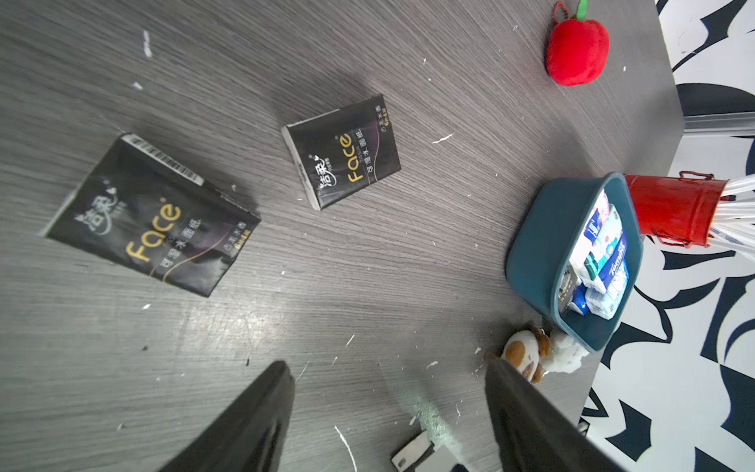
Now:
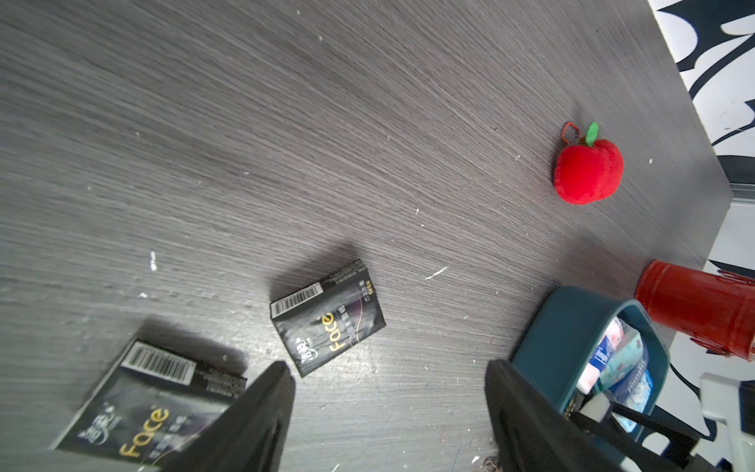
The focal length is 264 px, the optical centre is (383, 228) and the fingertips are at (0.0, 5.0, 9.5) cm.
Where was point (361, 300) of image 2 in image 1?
[377, 129]
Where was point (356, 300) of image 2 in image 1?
[372, 127]
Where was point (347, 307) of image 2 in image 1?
[365, 133]
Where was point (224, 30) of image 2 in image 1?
out of view
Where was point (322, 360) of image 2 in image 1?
[340, 193]
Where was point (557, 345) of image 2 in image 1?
[552, 224]
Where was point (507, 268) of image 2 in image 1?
[505, 150]
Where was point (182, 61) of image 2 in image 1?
out of view
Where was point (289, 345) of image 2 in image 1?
[307, 162]
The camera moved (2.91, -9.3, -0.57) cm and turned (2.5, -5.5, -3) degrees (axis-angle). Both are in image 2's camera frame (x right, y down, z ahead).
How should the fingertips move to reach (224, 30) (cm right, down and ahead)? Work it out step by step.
In image 1: out of view, so can't triangulate
Depth by eye ≈ 13.1 cm
Right of the camera ≈ -7.9 cm
Down from the camera ≈ -9.2 cm
Offset = (right, down, depth) - fingertips = (-7.9, -9.2, 13.1) - (0.0, 5.0, 9.5) = (-7.9, -14.2, 3.6) cm
Between the fingers? no
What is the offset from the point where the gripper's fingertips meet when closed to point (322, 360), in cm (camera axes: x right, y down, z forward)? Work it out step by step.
In image 1: (340, 193)
Lens distortion: small
Corrected for the turn = (340, 193) rotated by (-2.5, 5.5, 3) degrees = (367, 203)
Disparity in y = 203 - 360 = -157 px
Pixels from centre = 203 - 228 = -25 px
Depth = (focal length · move down - pixels from centre · move ahead) / disparity = (264 · (-9.3) - (-25) · (-0.57)) / (-157) = (-2455.2 - 14.25) / (-157) = -2469.45 / (-157) = 15.7 cm
Right of the camera ≈ -3.6 cm
Down from the camera ≈ 7.3 cm
Offset = (right, down, depth) - fingertips = (-3.6, 7.3, 15.7) - (0.0, 5.0, 9.5) = (-3.6, 2.3, 6.2) cm
Between the fingers? no
